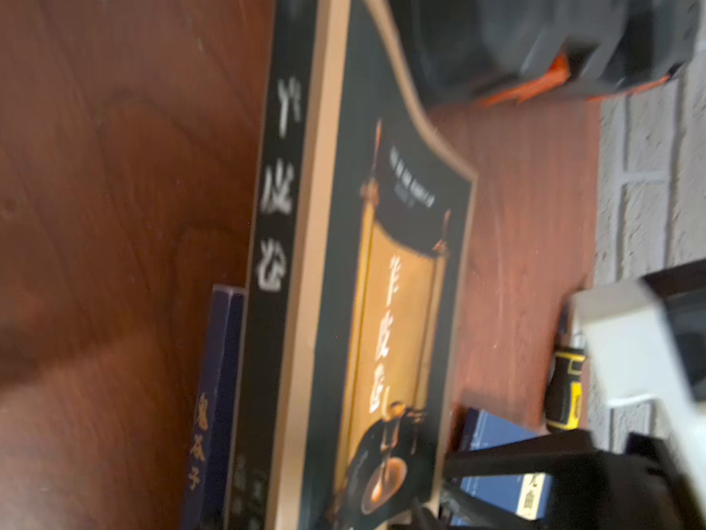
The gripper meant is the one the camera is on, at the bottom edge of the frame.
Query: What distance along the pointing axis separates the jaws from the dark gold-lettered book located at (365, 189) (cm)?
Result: Approx. 3.0 cm.
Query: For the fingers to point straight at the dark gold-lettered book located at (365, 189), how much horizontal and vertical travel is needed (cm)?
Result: Move 0.9 cm to the right and 6.3 cm up to align with the dark gold-lettered book located at (365, 189).
